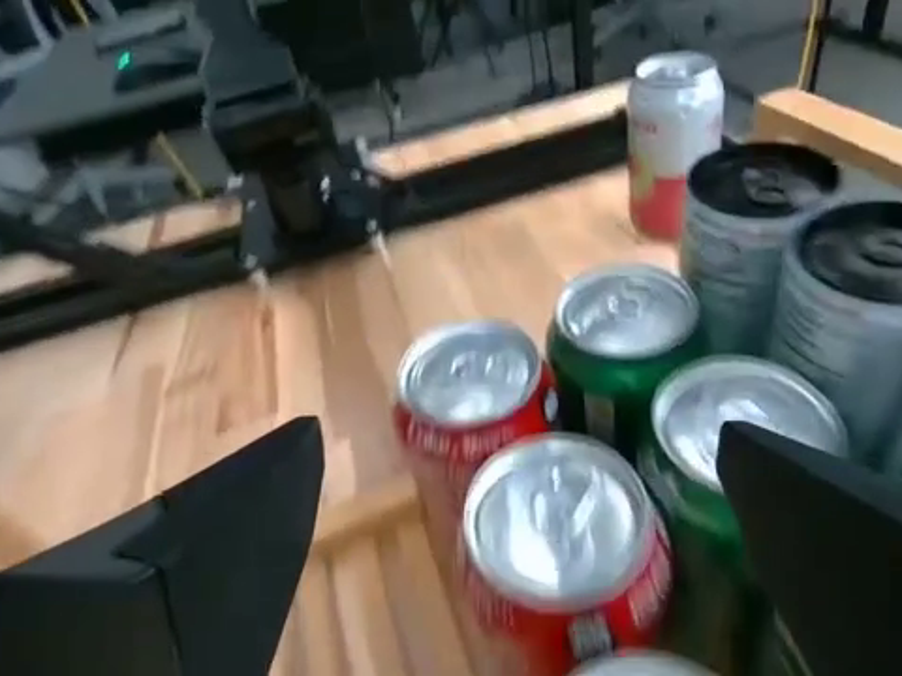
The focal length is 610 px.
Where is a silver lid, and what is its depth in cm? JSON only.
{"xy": [557, 507], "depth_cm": 17.6}
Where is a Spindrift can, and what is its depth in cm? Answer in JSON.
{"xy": [887, 261], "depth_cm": 18.2}
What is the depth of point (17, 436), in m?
0.434
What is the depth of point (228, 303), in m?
0.514
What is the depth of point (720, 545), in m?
0.177
